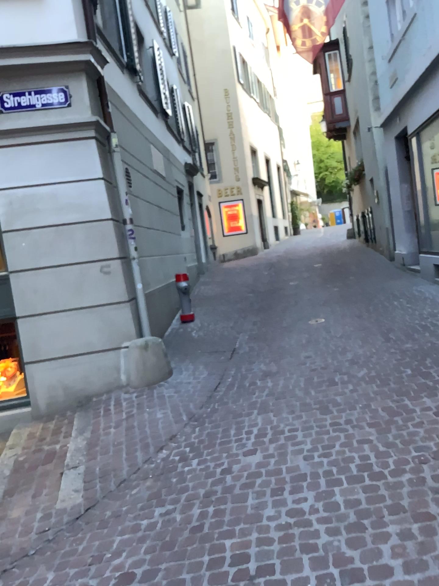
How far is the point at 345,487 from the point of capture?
2549 millimetres

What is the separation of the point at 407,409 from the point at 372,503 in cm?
108

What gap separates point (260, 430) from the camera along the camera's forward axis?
3.50 m

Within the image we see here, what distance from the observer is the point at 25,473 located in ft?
12.4

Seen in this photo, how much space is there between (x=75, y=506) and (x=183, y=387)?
5.99 feet

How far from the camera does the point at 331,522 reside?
229 centimetres

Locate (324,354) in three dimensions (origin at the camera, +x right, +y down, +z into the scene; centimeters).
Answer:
(104, 67, 484)

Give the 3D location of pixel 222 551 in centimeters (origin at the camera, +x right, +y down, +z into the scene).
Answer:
(2, 121, 226)

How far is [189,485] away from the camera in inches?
117

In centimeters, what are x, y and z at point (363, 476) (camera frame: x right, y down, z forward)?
(77, 101, 262)

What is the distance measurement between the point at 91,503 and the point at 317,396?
1.83 m

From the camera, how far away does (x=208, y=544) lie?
234 cm

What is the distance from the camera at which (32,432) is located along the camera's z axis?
4582 millimetres

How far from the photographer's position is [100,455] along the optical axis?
12.1ft

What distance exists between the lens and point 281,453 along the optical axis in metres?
3.09
